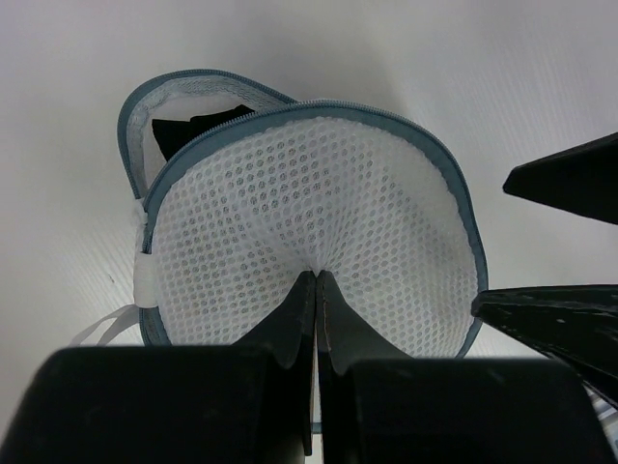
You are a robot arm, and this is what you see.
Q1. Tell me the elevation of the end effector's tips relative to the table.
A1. 14.9 centimetres

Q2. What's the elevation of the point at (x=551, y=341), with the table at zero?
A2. 19.0 centimetres

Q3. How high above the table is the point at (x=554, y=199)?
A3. 14.0 centimetres

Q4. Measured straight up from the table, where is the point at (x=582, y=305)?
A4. 20.2 centimetres

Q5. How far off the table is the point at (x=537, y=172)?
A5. 14.1 centimetres

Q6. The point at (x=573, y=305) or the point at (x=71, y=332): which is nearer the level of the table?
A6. The point at (x=71, y=332)

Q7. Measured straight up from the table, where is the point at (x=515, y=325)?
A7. 18.5 centimetres

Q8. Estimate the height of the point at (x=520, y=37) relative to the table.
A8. 0.0 centimetres

